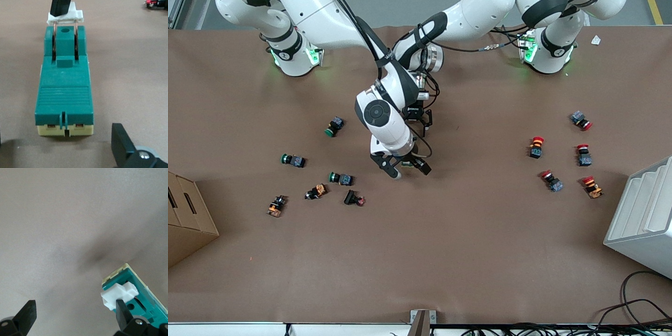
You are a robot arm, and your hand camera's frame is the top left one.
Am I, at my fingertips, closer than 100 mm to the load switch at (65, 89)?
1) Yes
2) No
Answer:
1
